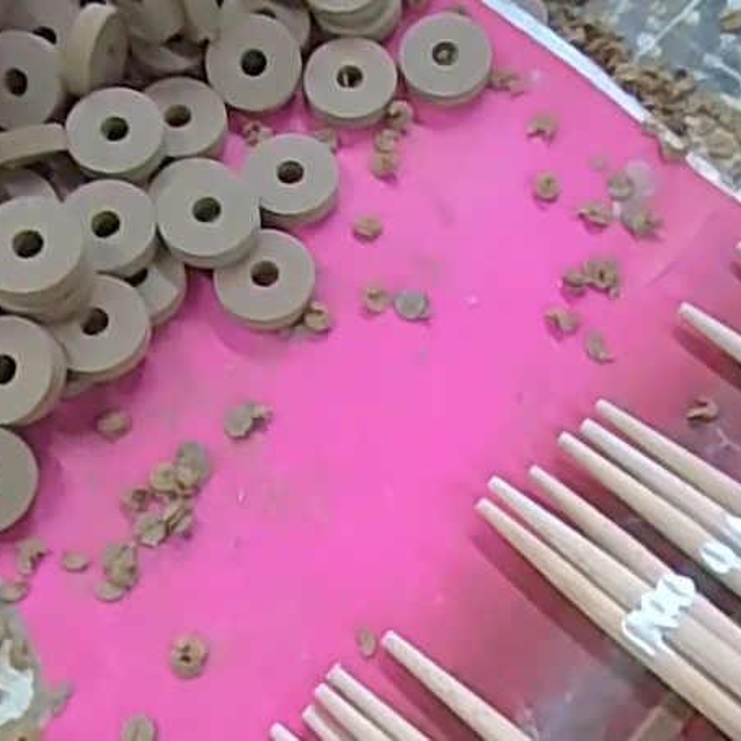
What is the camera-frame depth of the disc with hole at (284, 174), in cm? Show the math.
Edges: (242, 177), (338, 177)
True size across the view ≈ 3.5 cm
Apparent size = 338 − 242 = 96 px
Focal length ≈ 1040 px
Distance = focal length × true size ÷ apparent size = 1040 × 3.5 ÷ 96 = 37.9 cm
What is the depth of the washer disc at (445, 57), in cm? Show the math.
Edges: (398, 57), (492, 57)
True size across the view ≈ 3.6 cm
Apparent size = 492 − 398 = 94 px
Distance = focal length × true size ÷ apparent size = 1040 × 3.6 ÷ 94 = 39.8 cm
